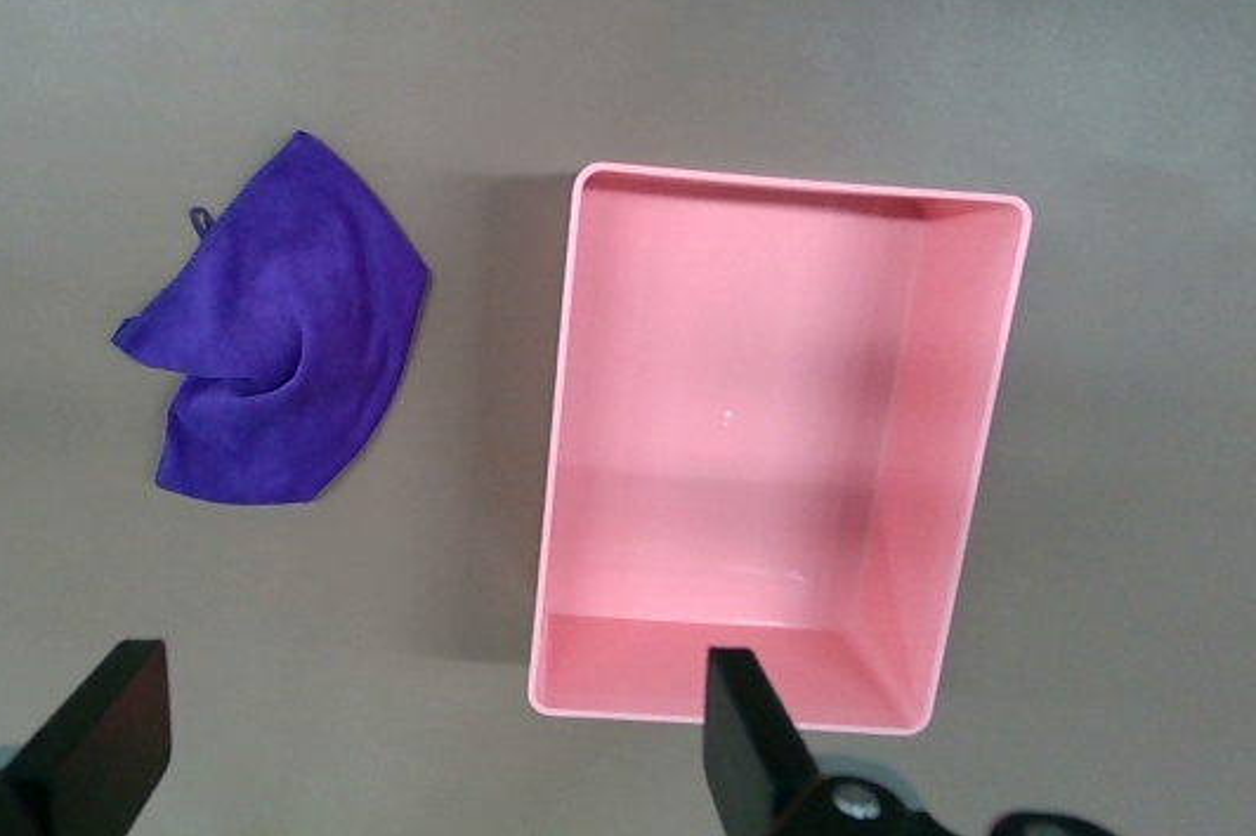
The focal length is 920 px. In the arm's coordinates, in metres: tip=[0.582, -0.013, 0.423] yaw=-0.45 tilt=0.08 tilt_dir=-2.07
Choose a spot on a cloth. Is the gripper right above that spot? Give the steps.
Cloth: at (286, 324)
Where the gripper would land: (485, 296)
Offset right in the image ≈ -0.121 m
Offset up in the image ≈ -0.013 m
Image right, in the arm's axes = (cos(yaw), sin(yaw)) = (cos(-0.45), sin(-0.45)) = (0.900, -0.435)
Image up, in the arm's axes = (-sin(yaw), cos(yaw)) = (0.435, 0.900)
Move = offset right × image right + offset up × image up = -0.121 × (0.900, -0.435) + (-0.013) × (0.435, 0.900) = (-0.115, 0.041) m
Target = tip + move = (0.582, -0.013) + (-0.115, 0.041) = (0.467, 0.028) m
Distance to move = √((-0.115)² + 0.041²) = 0.122 m
Lined up (within 0.02 m)? 0.122 ≥ 0.02, so no
